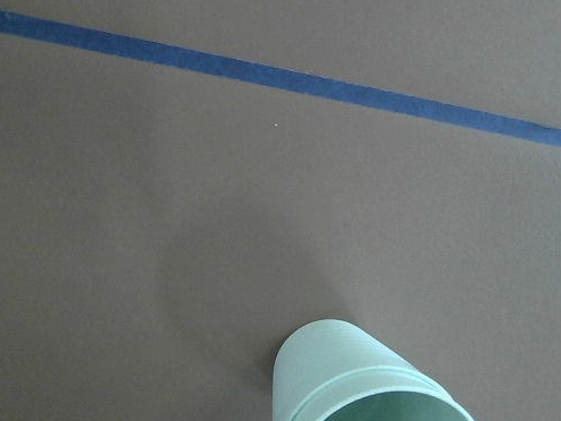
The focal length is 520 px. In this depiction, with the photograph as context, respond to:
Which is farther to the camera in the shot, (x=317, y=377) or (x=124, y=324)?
(x=124, y=324)

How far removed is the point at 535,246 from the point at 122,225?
22.0cm

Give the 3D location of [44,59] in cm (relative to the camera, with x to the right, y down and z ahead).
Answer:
(-10.7, -6.9, 24.1)

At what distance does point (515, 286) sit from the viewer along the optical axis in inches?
11.42

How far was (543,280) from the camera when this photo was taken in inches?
11.52

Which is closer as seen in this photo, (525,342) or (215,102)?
(215,102)

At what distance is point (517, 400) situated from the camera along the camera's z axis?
29.7cm

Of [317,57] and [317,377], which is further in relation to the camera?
[317,57]

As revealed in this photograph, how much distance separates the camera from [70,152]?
246 mm

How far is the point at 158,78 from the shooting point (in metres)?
0.249

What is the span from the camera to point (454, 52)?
271 millimetres

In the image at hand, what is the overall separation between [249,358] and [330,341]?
52 millimetres

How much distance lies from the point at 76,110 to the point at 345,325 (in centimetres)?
16.6

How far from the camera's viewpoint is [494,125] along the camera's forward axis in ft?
0.915

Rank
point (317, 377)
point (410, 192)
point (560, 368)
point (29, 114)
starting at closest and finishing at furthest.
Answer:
point (317, 377)
point (29, 114)
point (410, 192)
point (560, 368)

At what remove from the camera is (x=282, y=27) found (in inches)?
10.09

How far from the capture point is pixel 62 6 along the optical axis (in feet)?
0.787

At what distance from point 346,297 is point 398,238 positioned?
4.1cm

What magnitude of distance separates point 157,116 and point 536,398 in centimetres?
26.2

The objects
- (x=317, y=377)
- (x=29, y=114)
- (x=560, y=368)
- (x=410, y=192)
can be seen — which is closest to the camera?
(x=317, y=377)

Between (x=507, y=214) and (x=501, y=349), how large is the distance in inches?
2.99

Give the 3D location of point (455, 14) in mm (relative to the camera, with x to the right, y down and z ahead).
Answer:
(88, -99, 269)

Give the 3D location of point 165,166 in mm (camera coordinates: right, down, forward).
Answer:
(-55, -21, 254)
